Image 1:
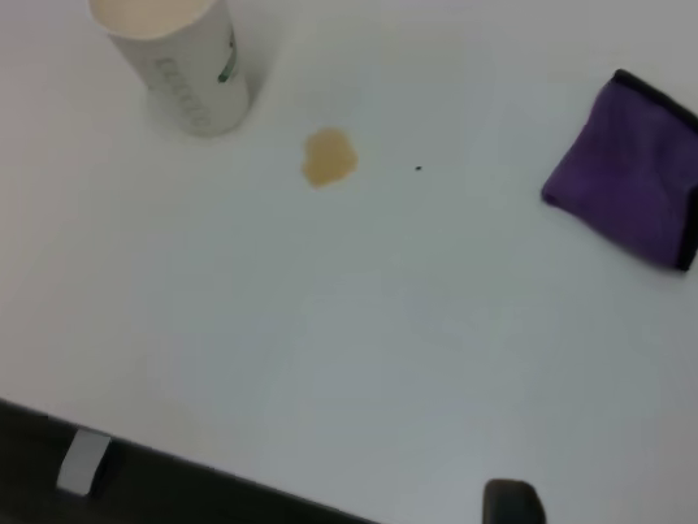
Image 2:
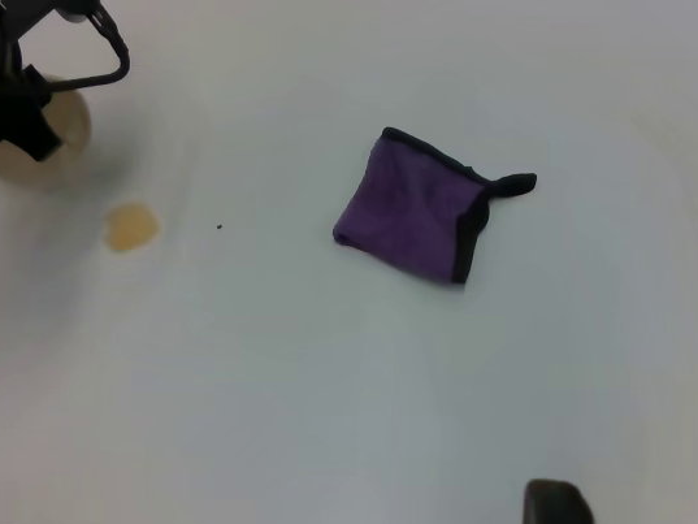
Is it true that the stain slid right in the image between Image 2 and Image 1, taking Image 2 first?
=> yes
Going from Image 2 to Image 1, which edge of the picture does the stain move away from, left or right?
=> left
